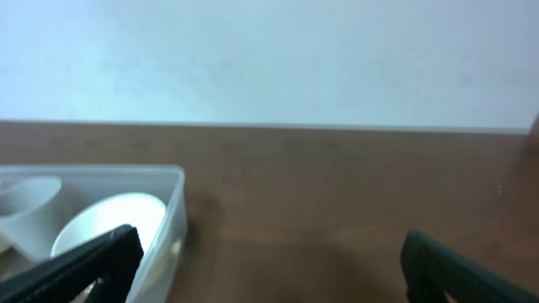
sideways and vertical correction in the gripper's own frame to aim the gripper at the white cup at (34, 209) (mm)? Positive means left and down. 262, 116
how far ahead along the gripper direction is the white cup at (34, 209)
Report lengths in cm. 17.5
